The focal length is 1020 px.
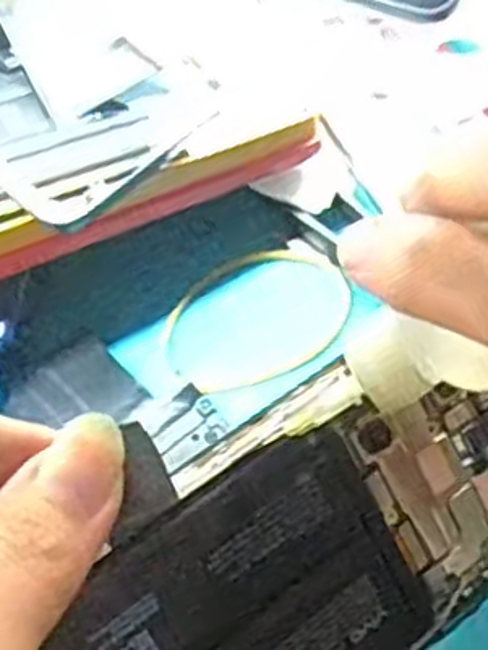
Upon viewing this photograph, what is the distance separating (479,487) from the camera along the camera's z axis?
255 mm

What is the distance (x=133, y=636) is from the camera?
0.685ft

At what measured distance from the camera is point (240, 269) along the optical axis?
0.320 metres

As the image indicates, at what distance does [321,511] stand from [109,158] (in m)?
0.121

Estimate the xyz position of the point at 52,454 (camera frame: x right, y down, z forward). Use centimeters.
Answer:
(-3.8, 2.6, 20.6)

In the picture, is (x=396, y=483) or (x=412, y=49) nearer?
(x=396, y=483)

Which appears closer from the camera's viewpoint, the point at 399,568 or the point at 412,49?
the point at 399,568

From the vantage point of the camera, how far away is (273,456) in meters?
0.226

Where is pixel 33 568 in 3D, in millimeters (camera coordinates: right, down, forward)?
(-38, 44, 183)

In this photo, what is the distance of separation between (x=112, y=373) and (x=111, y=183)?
5.4 centimetres

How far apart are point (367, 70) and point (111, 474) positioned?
0.675ft

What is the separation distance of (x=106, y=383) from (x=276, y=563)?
93mm

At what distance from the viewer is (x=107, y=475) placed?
20.7 cm

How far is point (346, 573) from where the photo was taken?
233mm

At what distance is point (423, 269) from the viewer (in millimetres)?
189

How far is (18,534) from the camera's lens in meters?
0.187

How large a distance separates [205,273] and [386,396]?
0.382 feet

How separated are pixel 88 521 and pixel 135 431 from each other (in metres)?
0.023

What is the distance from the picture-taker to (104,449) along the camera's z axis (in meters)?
0.208

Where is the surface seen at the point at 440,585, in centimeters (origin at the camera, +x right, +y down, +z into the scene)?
(4.8, 6.4, 24.6)
